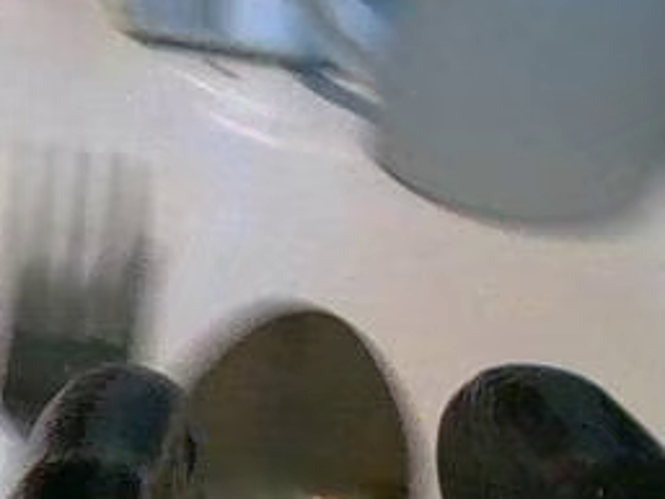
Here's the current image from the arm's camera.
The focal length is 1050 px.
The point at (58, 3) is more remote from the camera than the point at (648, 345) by 137 millimeters.
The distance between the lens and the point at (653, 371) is 205 millimeters.
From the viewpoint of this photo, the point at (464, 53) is 240 millimeters away.
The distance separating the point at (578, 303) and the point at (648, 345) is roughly 18 millimeters.
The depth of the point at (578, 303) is 225 millimeters.
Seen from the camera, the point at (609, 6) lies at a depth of 225 millimeters.
